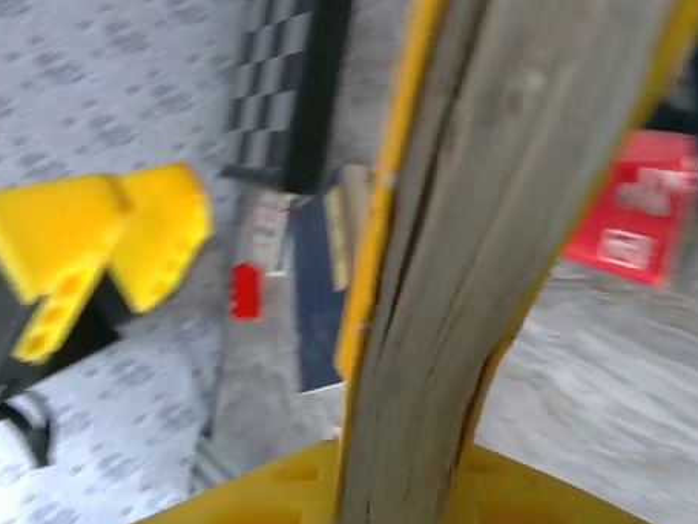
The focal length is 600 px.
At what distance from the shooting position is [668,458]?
291mm

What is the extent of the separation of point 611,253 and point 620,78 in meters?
0.293

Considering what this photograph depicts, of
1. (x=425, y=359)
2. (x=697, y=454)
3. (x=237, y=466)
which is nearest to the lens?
(x=425, y=359)

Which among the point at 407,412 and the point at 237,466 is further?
the point at 237,466

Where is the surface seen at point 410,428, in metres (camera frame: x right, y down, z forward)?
(0.007, 0.018, 0.064)

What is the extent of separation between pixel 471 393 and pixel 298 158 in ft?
1.783

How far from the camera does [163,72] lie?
0.763 meters

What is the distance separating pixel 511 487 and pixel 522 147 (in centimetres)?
4.3

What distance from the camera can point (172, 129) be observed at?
0.774 metres

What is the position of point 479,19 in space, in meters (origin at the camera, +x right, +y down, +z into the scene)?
(0.011, -0.021, 0.051)

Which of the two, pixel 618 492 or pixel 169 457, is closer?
pixel 618 492

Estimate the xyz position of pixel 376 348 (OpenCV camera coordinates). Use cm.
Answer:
(0.3, 0.9, 6.1)

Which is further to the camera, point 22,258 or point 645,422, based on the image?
point 645,422

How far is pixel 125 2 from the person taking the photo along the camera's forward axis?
73.2 cm

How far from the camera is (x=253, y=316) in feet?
2.292

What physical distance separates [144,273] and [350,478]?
0.547ft

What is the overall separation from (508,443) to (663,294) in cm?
13.8

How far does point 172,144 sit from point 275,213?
8.37 inches

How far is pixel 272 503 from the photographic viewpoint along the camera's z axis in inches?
2.87

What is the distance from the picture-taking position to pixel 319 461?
0.274ft

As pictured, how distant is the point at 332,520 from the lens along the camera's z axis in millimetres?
68

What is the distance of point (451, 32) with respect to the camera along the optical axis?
51 mm

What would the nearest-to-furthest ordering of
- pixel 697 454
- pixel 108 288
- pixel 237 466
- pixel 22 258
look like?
pixel 22 258
pixel 108 288
pixel 697 454
pixel 237 466
